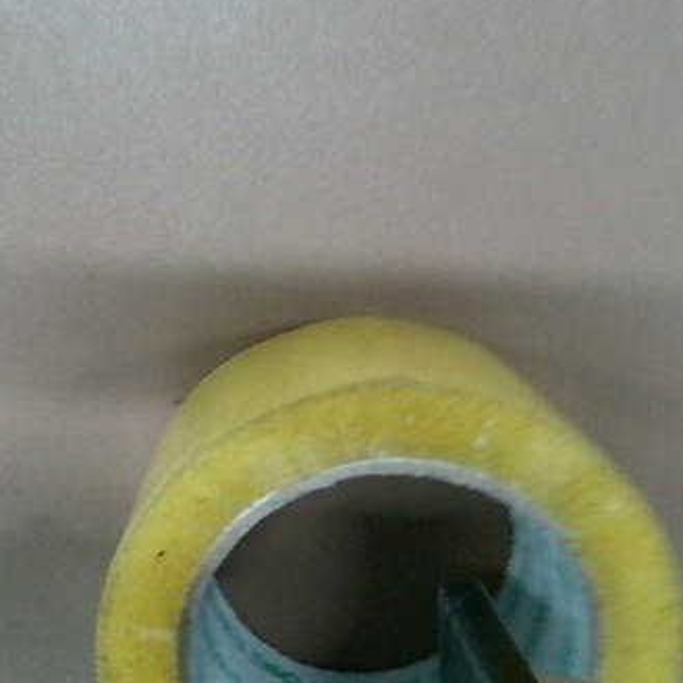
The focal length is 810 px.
> Please tell me how far I should go up or down in the gripper's frame to center on the tape at pixel column 329, row 403. Measure in cm. Digits only. Use signs: + is down.
-4.6
> You're trying to reach the tape at pixel column 329, row 403. Move left or right?
right
